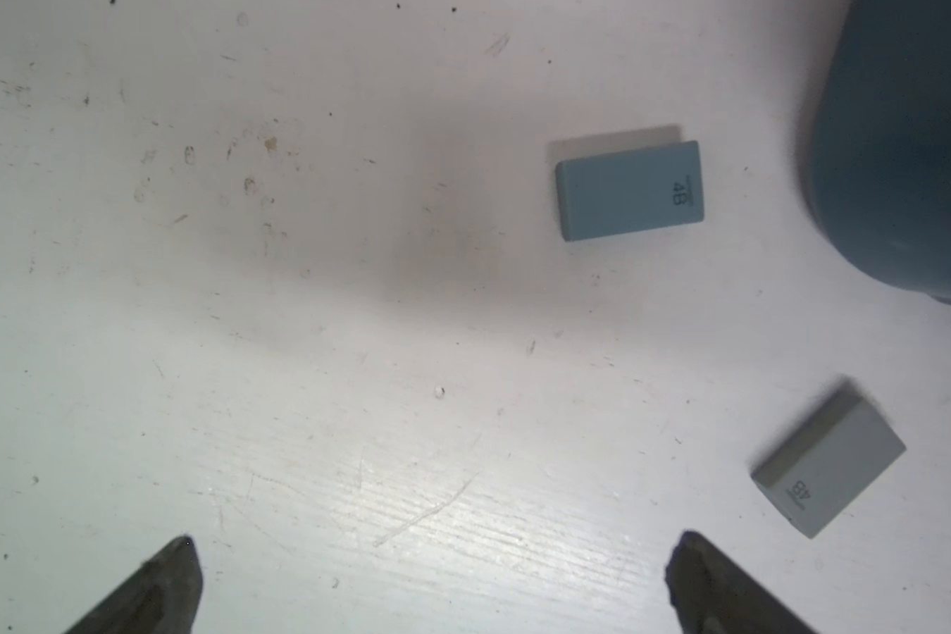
(1) Discarding the one that sits lower in the picture, which of the grey eraser at (842, 448) or the small blue eraser at (635, 189) is kept?
Solution: the small blue eraser
(2) To set a cup down as far from the grey eraser at (842, 448) as possible, which side of the image should it go on, right or left?
Solution: left
(3) For someone standing across from the camera and looking straight back at it, is the small blue eraser at (635, 189) to the right or left of the grey eraser at (842, 448)?
Solution: right
(4) If the photo is revealed on screen with a downward wipe, which of the small blue eraser at (635, 189) or the grey eraser at (842, 448) shows up first?
Solution: the small blue eraser
